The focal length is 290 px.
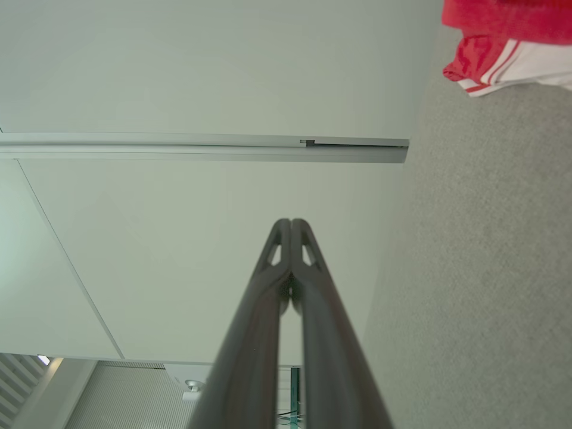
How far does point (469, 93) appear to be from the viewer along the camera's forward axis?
0.22 metres

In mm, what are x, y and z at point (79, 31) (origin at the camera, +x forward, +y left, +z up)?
(586, 418, 371)

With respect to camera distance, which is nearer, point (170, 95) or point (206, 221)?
point (170, 95)

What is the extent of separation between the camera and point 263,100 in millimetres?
662

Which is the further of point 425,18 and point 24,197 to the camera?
point 24,197

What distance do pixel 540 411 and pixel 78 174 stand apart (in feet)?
3.14

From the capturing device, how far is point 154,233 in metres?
0.89

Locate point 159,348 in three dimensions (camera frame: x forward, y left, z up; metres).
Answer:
(1.256, 0.534, -0.566)

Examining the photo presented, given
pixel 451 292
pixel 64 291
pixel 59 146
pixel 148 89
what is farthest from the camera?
pixel 64 291

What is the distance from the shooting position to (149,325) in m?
1.16

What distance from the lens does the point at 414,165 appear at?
1.177 feet

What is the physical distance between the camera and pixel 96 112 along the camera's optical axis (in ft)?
2.26

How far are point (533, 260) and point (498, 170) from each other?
6.5 cm

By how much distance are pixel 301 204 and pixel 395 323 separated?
1.566 feet

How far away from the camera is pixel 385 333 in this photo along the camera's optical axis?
1.427 ft

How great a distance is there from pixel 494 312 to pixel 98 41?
78.5 cm

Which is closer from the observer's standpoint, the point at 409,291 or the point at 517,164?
the point at 517,164

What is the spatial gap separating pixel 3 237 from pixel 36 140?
40.5 cm

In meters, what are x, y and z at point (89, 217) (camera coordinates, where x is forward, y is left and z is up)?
(0.863, 0.571, -0.008)

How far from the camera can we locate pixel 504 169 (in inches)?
7.42

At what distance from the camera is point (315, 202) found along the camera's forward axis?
816 mm

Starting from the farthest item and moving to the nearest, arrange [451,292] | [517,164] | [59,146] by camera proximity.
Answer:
[59,146]
[451,292]
[517,164]

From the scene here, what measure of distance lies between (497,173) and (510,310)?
3.58 inches
